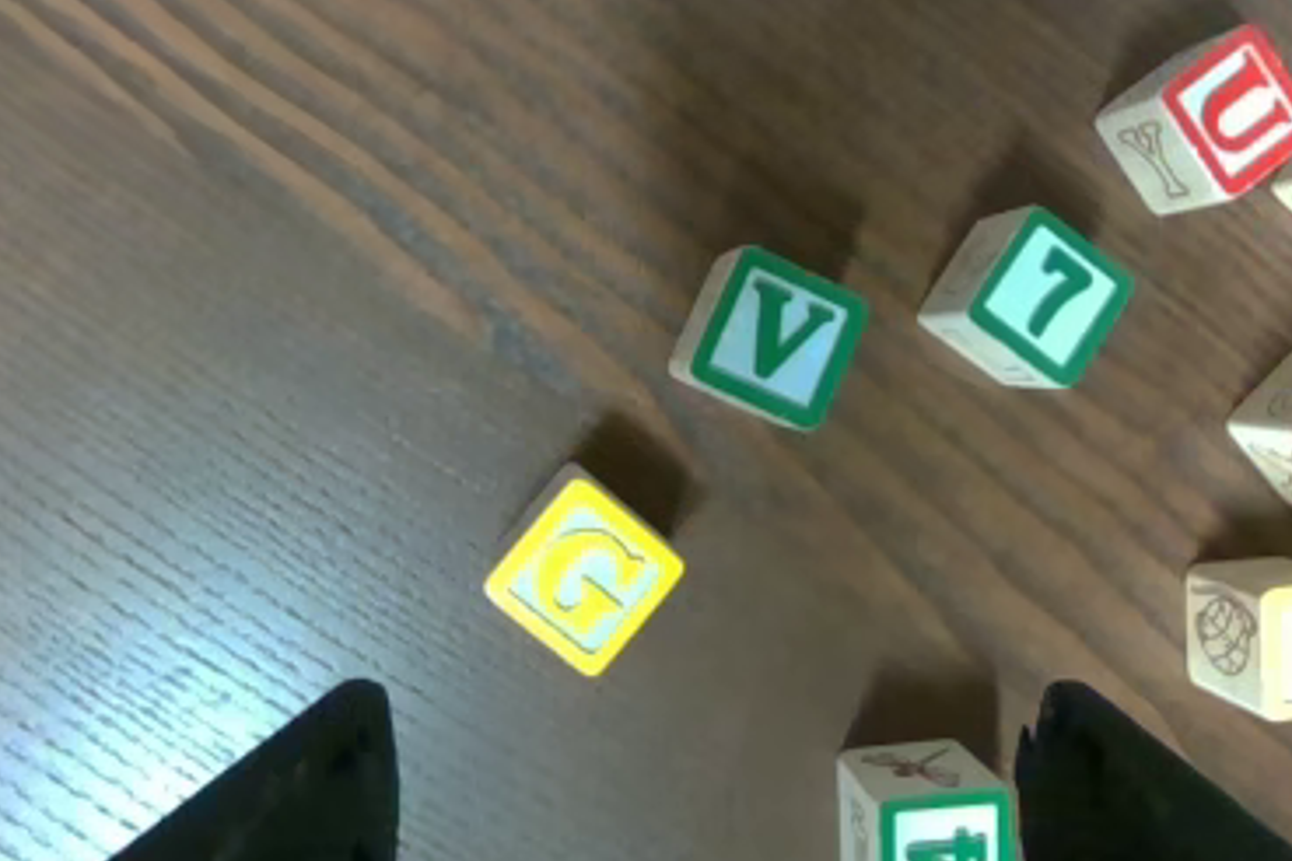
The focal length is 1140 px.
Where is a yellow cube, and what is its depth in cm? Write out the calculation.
Position in the image: (589, 572)
Edge pixels: (519, 521), (644, 622)
Apparent size = sqrt((644 - 519)^2 + (622 - 521)^2) = 161 px
Actual size: about 3.3 cm
Depth = focal length * actual size / apparent size = 1140 * 3.3 / 161 = 23.4 cm
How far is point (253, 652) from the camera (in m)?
0.247
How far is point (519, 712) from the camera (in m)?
0.256
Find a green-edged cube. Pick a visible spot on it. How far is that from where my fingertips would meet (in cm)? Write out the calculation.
Where the fingertips would meet: pixel (689, 750), depth: about 9.5 cm
Green-edged cube: pixel (1031, 295), depth: about 24.5 cm
Forward = object depth - fingertip depth = 24.5 - 9.5 = 15.0 cm
Right of the fingertips: about 7.2 cm
Down from the fingertips: about -4.5 cm
Total distance = sqrt(forward^2 + right^2 + down^2) = sqrt(15.0^2 + 7.2^2 + (-4.5)^2) = 17.2 cm
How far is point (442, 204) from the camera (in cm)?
25.4
